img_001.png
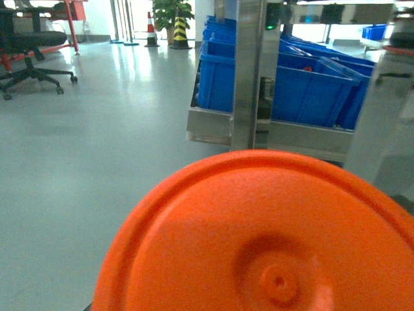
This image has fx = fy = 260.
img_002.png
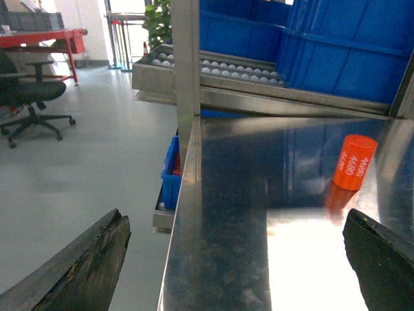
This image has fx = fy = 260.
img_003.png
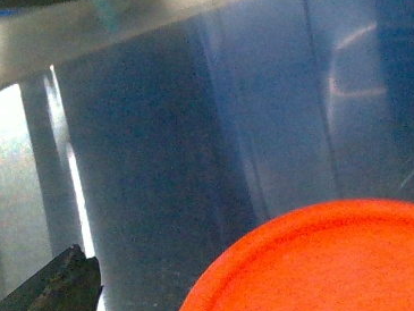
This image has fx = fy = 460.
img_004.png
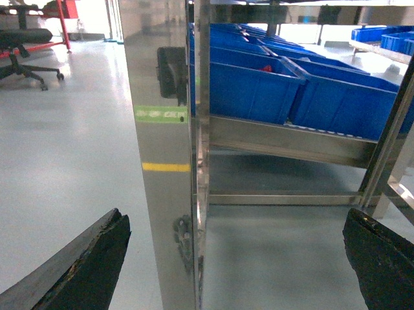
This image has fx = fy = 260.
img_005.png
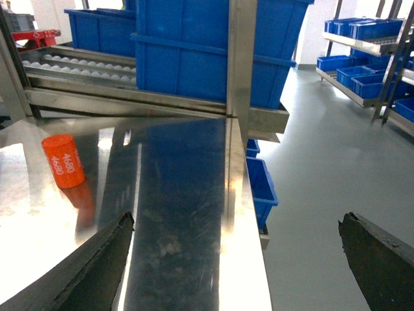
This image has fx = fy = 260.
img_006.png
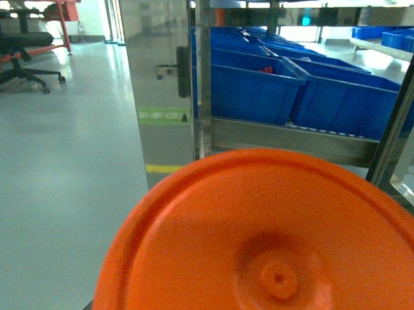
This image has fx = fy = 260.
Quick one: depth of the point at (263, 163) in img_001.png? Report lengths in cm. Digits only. 9.3
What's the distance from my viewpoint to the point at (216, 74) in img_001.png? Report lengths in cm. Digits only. 77.7
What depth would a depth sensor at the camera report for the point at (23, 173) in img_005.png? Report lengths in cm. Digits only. 48.6
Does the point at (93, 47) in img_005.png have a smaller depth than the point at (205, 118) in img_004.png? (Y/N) N.
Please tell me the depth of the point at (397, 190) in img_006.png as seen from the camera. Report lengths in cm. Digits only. 75.1
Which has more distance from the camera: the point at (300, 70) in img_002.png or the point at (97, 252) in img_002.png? point at (300, 70) in img_002.png
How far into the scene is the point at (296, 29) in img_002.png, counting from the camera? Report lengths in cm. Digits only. 82.4
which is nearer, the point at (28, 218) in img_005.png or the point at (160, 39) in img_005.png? point at (28, 218) in img_005.png
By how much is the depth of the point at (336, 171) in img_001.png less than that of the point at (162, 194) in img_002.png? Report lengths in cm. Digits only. 99.5
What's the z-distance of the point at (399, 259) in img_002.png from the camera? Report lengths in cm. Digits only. 7.2
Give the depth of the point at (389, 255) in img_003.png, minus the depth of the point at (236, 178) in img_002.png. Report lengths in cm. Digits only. -38.7
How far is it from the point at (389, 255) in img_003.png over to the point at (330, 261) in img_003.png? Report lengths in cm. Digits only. 1.1
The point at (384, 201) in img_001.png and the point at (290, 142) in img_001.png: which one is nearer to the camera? point at (384, 201) in img_001.png
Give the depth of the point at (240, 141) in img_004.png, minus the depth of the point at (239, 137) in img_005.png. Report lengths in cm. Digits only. 21.3
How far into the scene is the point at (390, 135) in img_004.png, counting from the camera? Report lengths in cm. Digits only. 76.9
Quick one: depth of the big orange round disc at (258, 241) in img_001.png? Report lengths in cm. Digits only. 7.7
